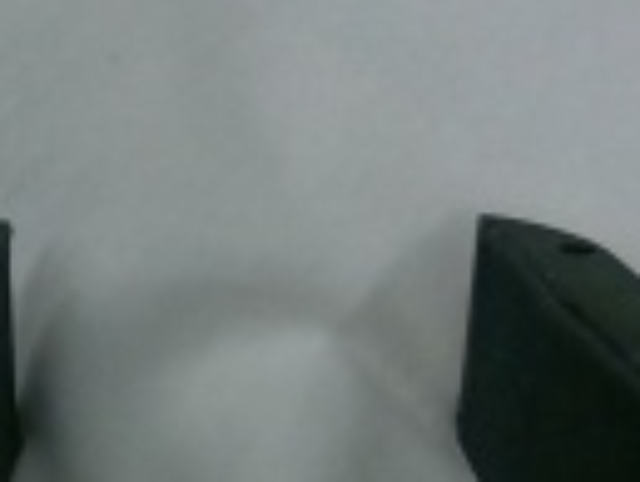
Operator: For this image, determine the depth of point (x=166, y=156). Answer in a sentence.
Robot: Point (x=166, y=156) appears at a camera distance of 11.2 centimetres.
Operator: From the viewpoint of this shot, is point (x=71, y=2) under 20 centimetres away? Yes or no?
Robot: yes
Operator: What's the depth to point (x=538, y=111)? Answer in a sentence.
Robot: The distance between the camera and point (x=538, y=111) comes out to 12.1 centimetres.
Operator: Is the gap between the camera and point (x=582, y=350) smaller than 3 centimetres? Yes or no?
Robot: no
